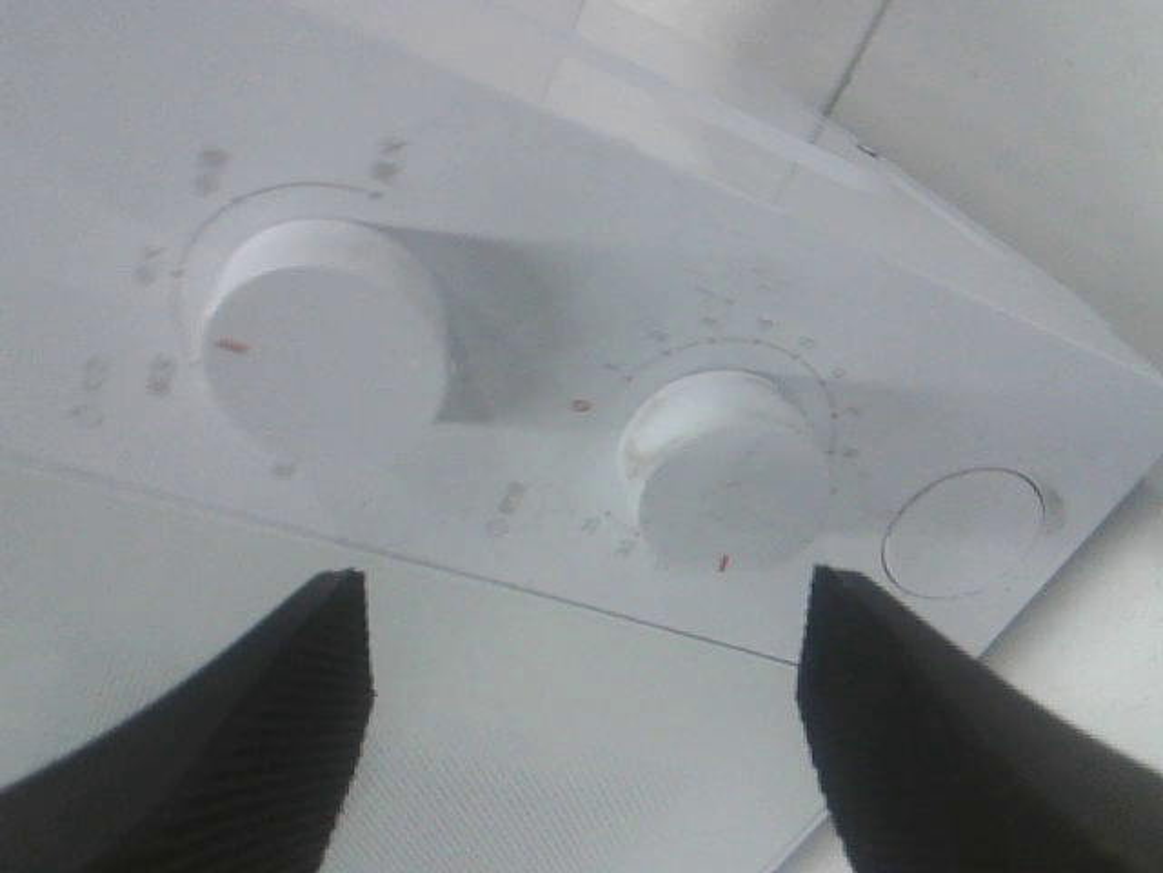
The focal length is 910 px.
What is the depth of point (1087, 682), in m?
0.203
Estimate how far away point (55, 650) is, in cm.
18.2
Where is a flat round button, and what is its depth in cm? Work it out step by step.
Location: (964, 531)
Edge pixels: (881, 554), (1045, 513)
Size in the image = √((1045 - 881)² + (554 - 513)²) = 169 px
Real size ≈ 3.4 cm
Distance from the camera = focal length × real size / size in the image = 910 × 3.4 / 169 = 18.3 cm
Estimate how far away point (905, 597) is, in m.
0.198
